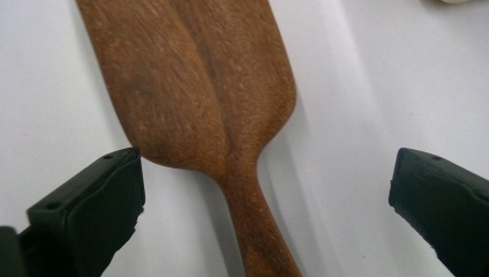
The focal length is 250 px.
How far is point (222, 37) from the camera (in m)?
0.106
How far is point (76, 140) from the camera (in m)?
0.138
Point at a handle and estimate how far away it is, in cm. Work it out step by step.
Pixel: (269, 261)
Edges: (237, 237), (274, 221)
Size in pixels = sqrt((274 - 237)^2 + (237 - 221)^2) = 40 px
Real size: about 1.7 cm
Distance = focal length * real size / size in pixels = 250 * 1.7 / 40 = 10.6 cm
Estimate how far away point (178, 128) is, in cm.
9.8
